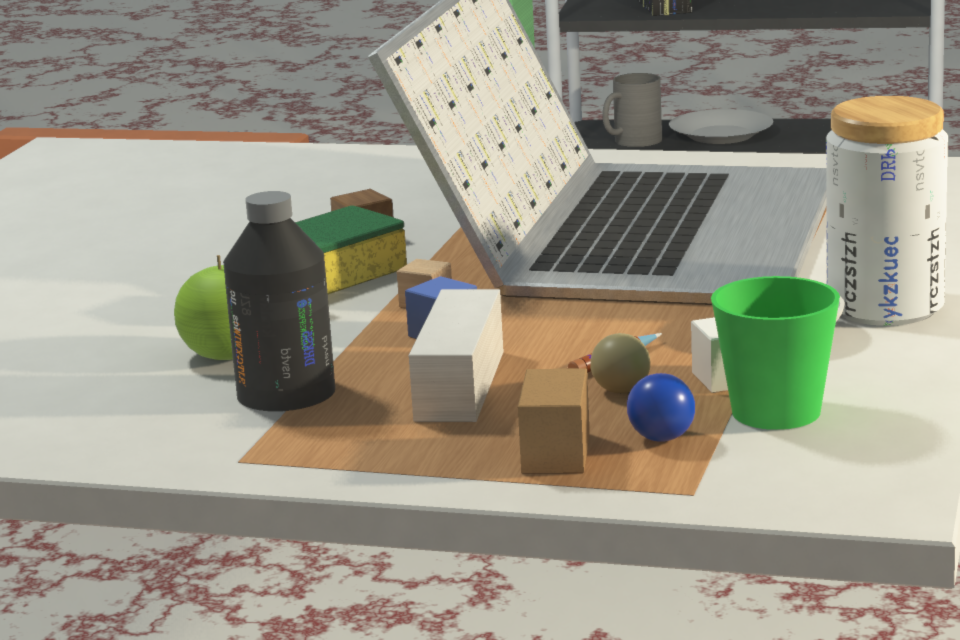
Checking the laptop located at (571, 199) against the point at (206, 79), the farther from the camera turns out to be the point at (206, 79).
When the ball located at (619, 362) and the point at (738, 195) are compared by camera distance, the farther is the point at (738, 195).
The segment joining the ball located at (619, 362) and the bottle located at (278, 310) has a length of 0.23 metres.
